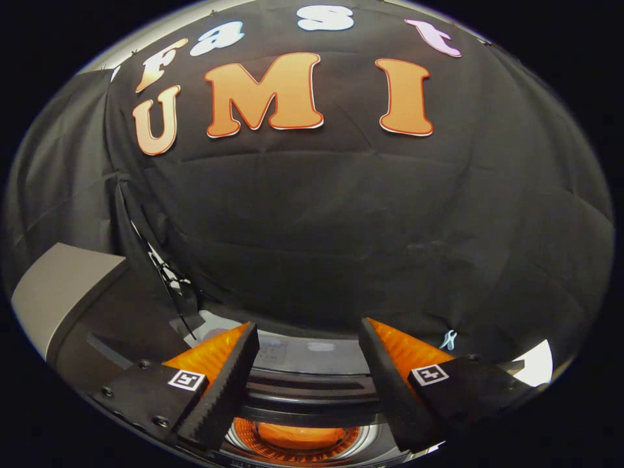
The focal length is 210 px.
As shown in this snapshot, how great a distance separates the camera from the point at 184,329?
3.346 ft

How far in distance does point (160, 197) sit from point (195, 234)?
27.3 centimetres

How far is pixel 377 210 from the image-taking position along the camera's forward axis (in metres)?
0.641

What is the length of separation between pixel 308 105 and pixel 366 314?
0.999m

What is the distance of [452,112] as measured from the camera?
426mm

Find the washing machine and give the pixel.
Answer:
(309, 390)

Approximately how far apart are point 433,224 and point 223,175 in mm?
751

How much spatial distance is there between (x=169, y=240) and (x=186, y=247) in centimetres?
12.8

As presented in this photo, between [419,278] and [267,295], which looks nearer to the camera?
[419,278]

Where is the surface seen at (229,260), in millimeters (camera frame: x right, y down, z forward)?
(-372, 138, 883)

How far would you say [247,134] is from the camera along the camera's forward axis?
568 mm

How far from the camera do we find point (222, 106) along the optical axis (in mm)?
514

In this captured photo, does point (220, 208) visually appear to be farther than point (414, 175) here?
Yes

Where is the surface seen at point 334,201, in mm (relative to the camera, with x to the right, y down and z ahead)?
(71, -116, 650)

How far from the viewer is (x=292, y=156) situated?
592mm

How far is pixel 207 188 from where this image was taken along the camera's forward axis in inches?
27.27

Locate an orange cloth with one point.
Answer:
[295, 434]

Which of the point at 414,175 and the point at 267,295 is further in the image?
the point at 267,295

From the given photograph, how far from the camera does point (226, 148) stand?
59.9cm
